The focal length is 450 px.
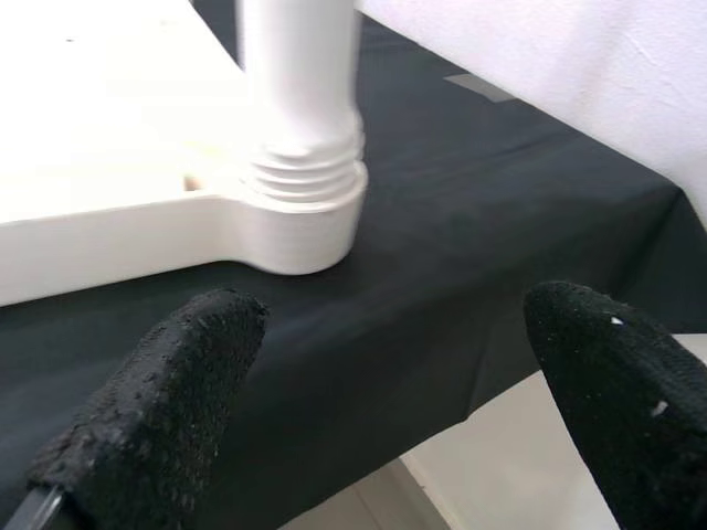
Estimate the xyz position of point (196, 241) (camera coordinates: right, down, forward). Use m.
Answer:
(-0.074, -0.010, 0.205)

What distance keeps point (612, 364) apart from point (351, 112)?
0.529 feet

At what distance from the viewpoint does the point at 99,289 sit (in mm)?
197

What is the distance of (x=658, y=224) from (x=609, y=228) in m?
0.069

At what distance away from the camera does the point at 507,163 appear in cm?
32.7

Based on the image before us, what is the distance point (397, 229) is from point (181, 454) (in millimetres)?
198

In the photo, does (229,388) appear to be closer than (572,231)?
Yes

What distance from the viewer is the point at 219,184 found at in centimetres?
19.9

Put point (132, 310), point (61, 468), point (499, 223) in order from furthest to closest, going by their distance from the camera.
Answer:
point (499, 223), point (132, 310), point (61, 468)

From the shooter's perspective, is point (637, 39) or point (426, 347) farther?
point (637, 39)

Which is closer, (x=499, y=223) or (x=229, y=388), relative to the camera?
(x=229, y=388)

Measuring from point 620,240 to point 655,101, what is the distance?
0.351 feet

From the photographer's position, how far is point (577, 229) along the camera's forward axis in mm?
283

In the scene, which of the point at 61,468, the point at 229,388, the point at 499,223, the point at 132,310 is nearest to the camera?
the point at 61,468

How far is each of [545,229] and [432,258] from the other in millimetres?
86

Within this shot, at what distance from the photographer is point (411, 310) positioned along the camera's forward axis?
220mm

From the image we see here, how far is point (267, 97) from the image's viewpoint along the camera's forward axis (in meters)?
0.182

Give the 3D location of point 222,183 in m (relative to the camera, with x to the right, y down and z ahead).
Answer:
(-0.060, -0.035, 0.200)

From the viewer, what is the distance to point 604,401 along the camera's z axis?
0.072 meters

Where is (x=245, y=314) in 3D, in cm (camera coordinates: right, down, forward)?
(-2.3, 1.1, 9.3)

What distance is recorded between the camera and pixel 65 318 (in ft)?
0.608

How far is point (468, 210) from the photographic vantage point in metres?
0.275

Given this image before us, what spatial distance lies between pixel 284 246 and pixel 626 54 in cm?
30.6
